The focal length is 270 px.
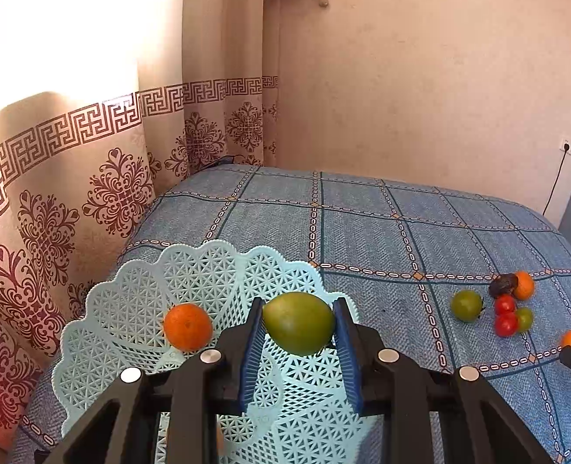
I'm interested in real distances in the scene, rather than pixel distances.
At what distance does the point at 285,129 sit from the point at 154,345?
3.393 ft

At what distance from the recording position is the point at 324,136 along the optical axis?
106.0 centimetres

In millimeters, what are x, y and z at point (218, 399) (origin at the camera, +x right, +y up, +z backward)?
(-19, -46, -62)

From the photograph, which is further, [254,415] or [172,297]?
[172,297]

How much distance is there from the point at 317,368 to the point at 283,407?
3.9 cm

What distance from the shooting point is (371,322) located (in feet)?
0.74

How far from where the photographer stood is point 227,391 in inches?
2.56

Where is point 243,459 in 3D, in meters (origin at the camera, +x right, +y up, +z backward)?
(-0.029, -0.144, -0.124)

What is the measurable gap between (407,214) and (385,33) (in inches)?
34.10

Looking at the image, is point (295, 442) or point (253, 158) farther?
point (253, 158)

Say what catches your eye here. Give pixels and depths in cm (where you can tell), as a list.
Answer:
- blue checked cloth (387,232): 34.9 cm
- orange (187,327): 18.2 cm
- pale blue lattice basket (134,284): 19.8 cm
- green mango (297,322): 10.0 cm
- patterned curtain (60,197)

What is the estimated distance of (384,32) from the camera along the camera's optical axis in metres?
0.78

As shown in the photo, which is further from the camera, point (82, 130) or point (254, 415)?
point (82, 130)

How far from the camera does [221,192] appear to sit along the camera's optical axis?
1.390 ft

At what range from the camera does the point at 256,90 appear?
66.6 cm

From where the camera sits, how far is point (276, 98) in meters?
0.98

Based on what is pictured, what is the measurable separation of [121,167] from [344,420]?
0.38 metres

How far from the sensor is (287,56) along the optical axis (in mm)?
906
